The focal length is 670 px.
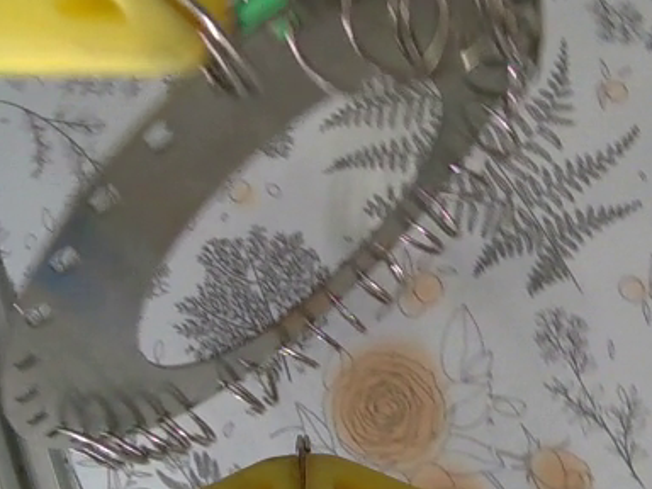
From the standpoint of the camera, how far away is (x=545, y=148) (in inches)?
9.56

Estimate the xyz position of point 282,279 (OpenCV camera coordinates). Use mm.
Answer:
(-16, 13, 246)

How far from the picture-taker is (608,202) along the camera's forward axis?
9.20 inches

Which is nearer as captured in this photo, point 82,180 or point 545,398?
point 545,398

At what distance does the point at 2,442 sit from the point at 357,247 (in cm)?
15.7

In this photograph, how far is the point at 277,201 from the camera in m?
0.255

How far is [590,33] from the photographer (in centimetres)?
25.3

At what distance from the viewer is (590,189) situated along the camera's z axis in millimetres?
236

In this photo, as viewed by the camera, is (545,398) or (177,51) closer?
(177,51)

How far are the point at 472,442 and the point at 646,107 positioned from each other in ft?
0.437

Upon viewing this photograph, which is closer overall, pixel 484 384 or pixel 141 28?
pixel 141 28

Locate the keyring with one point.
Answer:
(111, 240)

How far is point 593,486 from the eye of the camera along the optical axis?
0.688 ft

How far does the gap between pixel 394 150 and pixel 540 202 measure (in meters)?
0.056

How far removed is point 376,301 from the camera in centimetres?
23.8

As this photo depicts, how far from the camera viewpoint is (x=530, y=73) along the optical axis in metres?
0.252

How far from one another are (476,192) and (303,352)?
8.5 cm

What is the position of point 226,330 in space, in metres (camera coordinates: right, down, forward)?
(-0.037, 0.032, 0.244)
